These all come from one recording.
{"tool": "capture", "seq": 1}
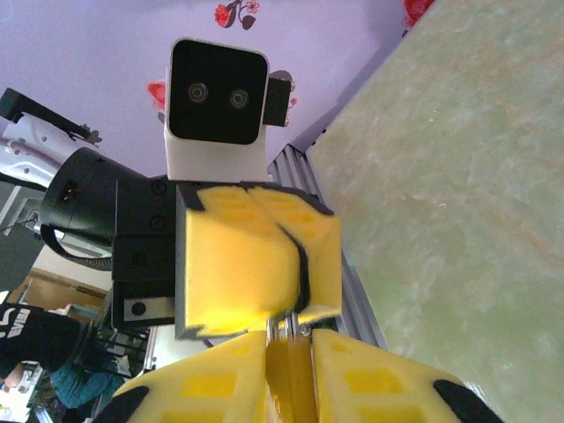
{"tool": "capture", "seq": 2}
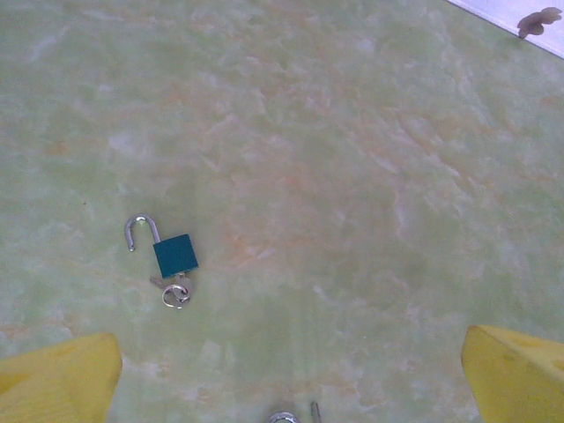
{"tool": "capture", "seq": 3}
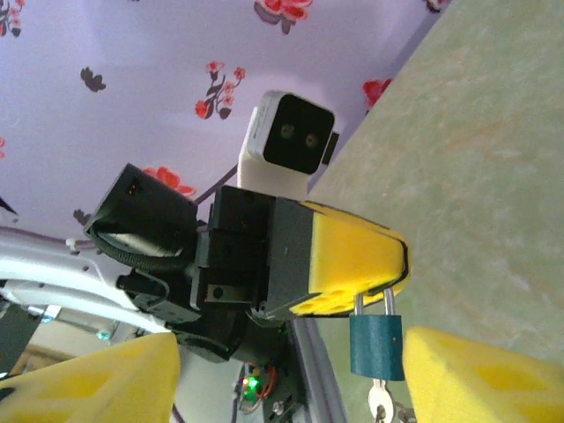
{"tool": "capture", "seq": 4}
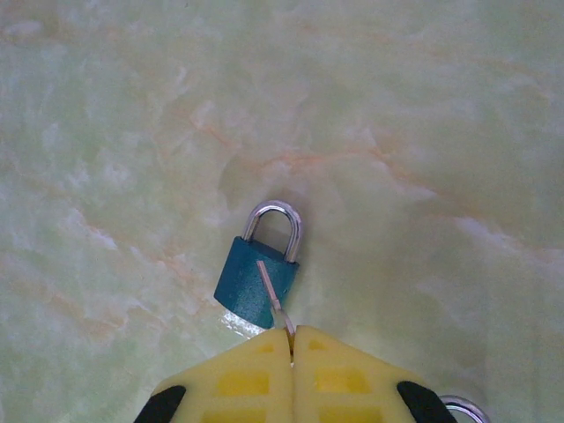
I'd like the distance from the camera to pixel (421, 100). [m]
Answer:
Pixel (421, 100) is at a depth of 0.105 metres.
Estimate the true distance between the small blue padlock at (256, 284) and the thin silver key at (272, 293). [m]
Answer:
The distance from the small blue padlock at (256, 284) to the thin silver key at (272, 293) is 0.007 metres.
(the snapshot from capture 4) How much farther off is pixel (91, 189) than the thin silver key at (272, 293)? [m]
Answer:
With the thin silver key at (272, 293) set to zero depth, pixel (91, 189) sits at 0.048 metres.
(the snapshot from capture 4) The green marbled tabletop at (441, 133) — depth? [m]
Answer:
From the lens, the green marbled tabletop at (441, 133) is about 0.103 metres away.
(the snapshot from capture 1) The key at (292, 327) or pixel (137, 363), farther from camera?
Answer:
Comparing how far the key at (292, 327) and pixel (137, 363) are from the camera, the farther is pixel (137, 363).
